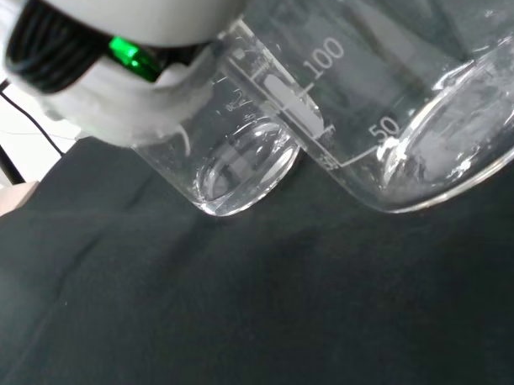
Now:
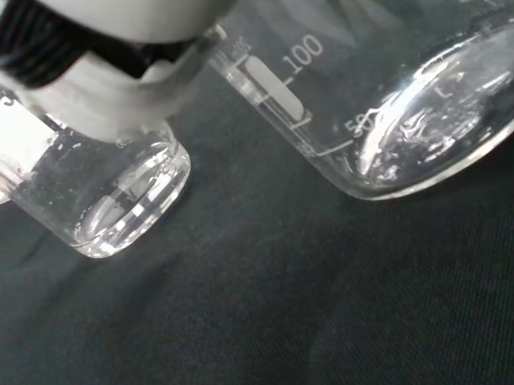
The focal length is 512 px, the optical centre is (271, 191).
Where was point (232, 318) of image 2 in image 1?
[390, 302]
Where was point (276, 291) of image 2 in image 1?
[433, 284]
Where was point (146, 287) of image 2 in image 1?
[285, 257]
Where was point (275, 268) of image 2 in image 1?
[428, 262]
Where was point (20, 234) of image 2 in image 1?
[115, 177]
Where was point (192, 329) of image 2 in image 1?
[348, 306]
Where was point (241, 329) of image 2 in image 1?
[403, 314]
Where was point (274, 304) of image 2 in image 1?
[434, 297]
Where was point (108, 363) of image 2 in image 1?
[263, 323]
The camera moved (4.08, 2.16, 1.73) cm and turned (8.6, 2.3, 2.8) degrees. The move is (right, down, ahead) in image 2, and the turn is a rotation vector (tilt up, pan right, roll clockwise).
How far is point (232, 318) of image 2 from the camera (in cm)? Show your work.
Same point in image 1: (390, 302)
Lens distortion: small
With the camera's turn undone = (390, 302) rotated by (-8.6, -2.3, -2.8) degrees = (381, 379)
Parallax in x = 381 - 232 = 149 px
Pixels from centre = 381 - 271 = 110 px
Depth = (focal length * move right - pixels from centre * move ahead) / parallax = (512 * 4.08 - 110 * 1.73) / 149 = (2088.96 - 190.3) / 149 = 1898.66 / 149 = 12.7 cm
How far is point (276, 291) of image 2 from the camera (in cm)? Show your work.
Same point in image 1: (433, 284)
Lens distortion: small
With the camera's turn undone = (433, 284) rotated by (-8.6, -2.3, -2.8) degrees = (423, 357)
Parallax in x = 423 - 276 = 147 px
Pixels from centre = 423 - 271 = 152 px
Depth = (focal length * move right - pixels from centre * move ahead) / parallax = (512 * 4.08 - 152 * 1.73) / 147 = (2088.96 - 262.96) / 147 = 1826 / 147 = 12.4 cm
